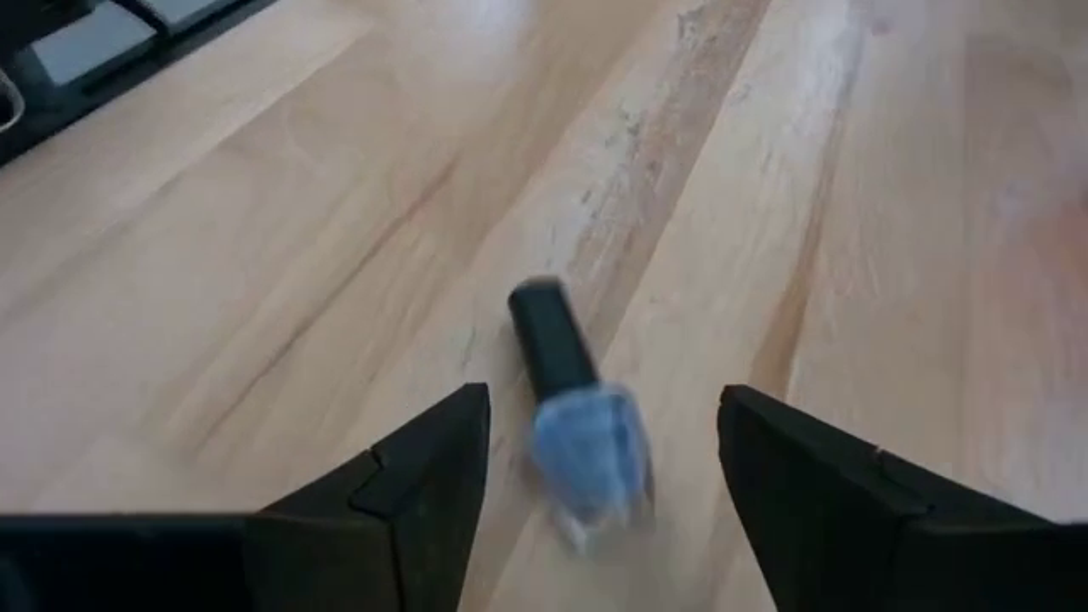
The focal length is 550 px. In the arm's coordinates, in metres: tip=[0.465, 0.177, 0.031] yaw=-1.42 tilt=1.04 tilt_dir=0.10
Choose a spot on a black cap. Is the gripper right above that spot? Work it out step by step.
Black cap: at (553, 340)
Spot straight below the gripper: (592, 425)
Error right in the image ≈ -0.007 m
Error up in the image ≈ 0.024 m
Image right, in the arm's axes = (cos(yaw), sin(yaw)) = (cos(-1.42), sin(-1.42)) = (0.150, -0.989)
Image up, in the arm's axes = (-sin(yaw), cos(yaw)) = (0.989, 0.150)
Move = error right · image right + error up · image up = -0.007 · (0.150, -0.989) + 0.024 · (0.989, 0.150) = (0.023, 0.011) m
Goal = tip + move = (0.465, 0.177) + (0.023, 0.011) = (0.488, 0.188) m
Distance to move = √(0.023² + 0.011²) = 0.025 m
Lined up (within 0.02 m)? 0.025 ≥ 0.02, so no
